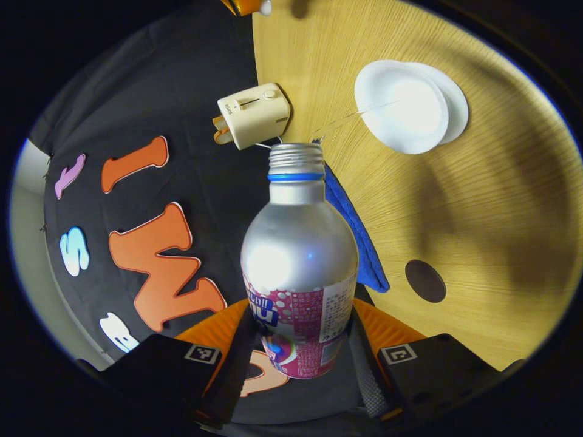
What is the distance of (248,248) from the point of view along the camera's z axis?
0.280 ft

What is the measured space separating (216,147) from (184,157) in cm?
11.2

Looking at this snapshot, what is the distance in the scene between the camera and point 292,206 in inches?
3.22

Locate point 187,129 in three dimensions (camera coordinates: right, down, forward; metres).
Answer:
(-0.381, -0.370, 0.570)

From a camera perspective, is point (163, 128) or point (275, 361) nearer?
point (275, 361)

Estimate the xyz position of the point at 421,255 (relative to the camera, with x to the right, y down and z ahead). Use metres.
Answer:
(0.168, 0.053, 0.206)

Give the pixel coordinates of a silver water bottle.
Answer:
[297,255]

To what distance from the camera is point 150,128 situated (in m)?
0.54

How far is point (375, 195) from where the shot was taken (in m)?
0.25

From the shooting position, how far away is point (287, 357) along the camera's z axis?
0.09 m

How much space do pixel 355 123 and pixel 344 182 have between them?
0.13m

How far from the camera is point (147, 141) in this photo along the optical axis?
52.8cm

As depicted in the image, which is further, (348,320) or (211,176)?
(211,176)

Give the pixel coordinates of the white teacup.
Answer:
(401,106)

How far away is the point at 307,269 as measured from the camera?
0.07 m

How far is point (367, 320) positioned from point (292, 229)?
0.257 ft

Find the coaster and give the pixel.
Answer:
[425,281]

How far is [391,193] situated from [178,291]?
52.4cm

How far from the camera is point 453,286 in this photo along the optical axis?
0.16 m

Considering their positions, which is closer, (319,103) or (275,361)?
(275,361)
